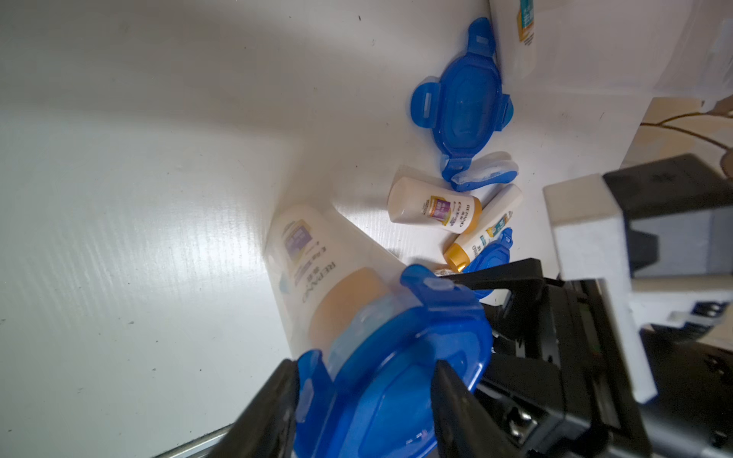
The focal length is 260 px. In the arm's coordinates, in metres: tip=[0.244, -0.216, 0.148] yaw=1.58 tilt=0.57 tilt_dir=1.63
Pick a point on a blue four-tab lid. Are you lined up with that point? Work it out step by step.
Blue four-tab lid: at (462, 107)
Going straight down, the gripper lands at: (365, 373)
Error right in the image ≈ 0.176 m
Error up in the image ≈ 0.080 m
Image right, in the arm's axes = (cos(yaw), sin(yaw)) = (cos(1.58), sin(1.58)) = (-0.009, 1.000)
Image up, in the arm's axes = (-sin(yaw), cos(yaw)) = (-1.000, -0.009)
Move = error right · image right + error up · image up = 0.176 · (-0.009, 1.000) + 0.080 · (-1.000, -0.009) = (-0.082, 0.175) m
Target = tip + move = (0.244, -0.216) + (-0.082, 0.175) = (0.162, -0.041) m
Distance to move = √((-0.082)² + 0.175²) = 0.193 m
Lined up (within 0.02 m)? 0.193 ≥ 0.02, so no
